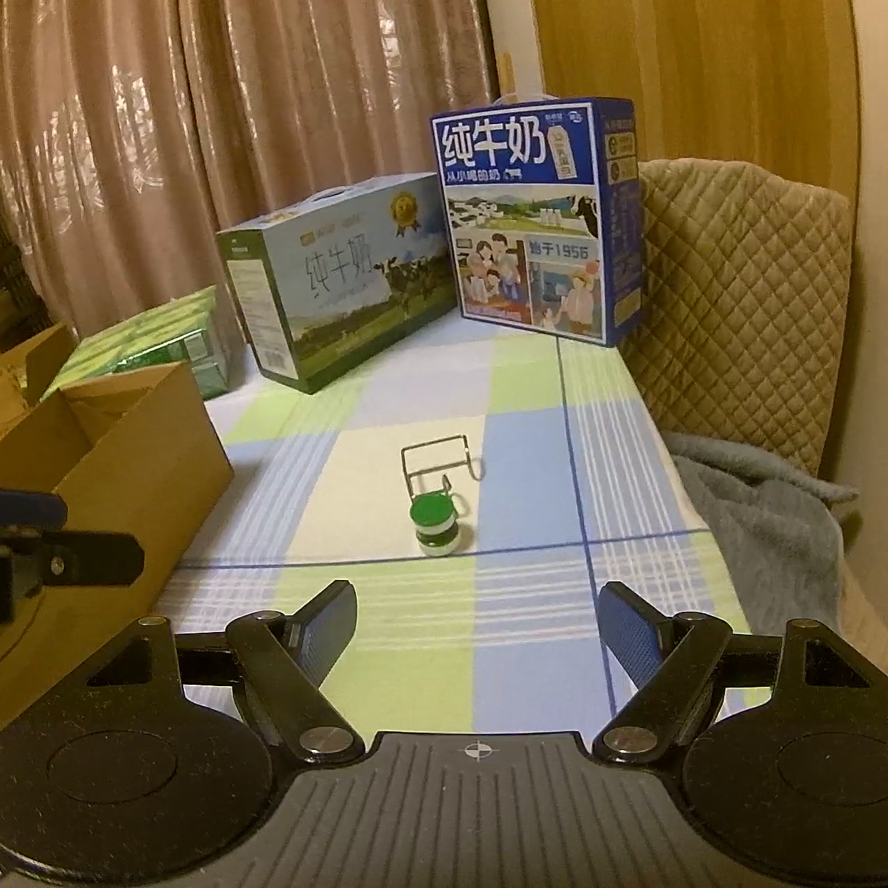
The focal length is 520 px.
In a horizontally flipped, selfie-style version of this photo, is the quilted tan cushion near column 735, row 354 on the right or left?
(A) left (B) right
(A) left
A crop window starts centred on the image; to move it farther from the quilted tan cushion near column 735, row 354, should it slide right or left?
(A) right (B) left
(B) left
